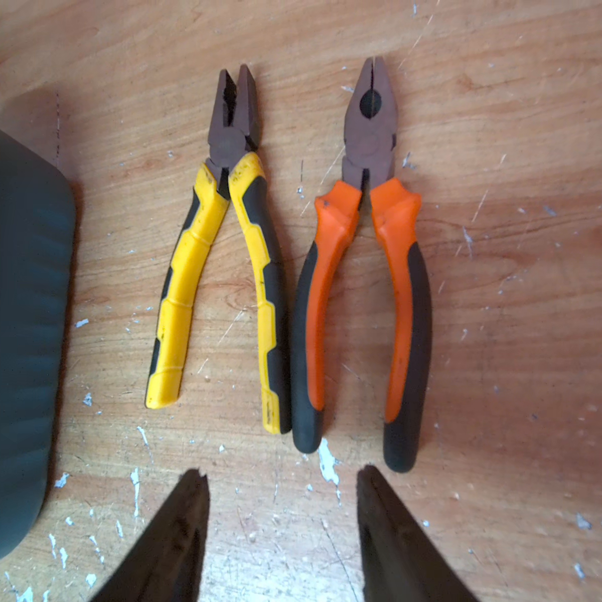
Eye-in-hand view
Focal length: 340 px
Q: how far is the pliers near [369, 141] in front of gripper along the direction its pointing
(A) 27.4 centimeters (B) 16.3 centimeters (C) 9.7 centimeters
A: (C) 9.7 centimeters
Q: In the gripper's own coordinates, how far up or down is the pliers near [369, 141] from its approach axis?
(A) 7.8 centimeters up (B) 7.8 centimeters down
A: (A) 7.8 centimeters up
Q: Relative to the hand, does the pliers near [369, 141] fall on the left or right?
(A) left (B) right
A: (B) right
